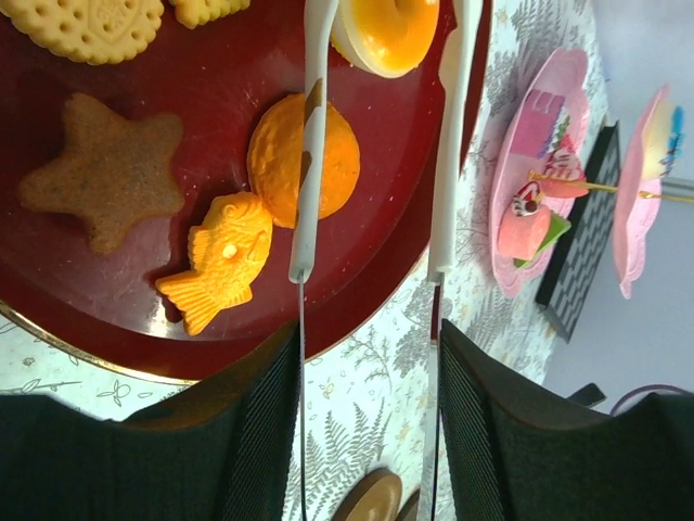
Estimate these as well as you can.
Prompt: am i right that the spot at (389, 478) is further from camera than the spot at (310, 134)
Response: yep

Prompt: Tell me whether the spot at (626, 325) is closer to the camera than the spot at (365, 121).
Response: nope

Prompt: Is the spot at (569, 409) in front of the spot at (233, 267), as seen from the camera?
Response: yep

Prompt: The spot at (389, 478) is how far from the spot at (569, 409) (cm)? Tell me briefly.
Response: Around 38.6 centimeters, point to point.

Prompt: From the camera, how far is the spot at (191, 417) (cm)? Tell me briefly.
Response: 7.2 centimeters.

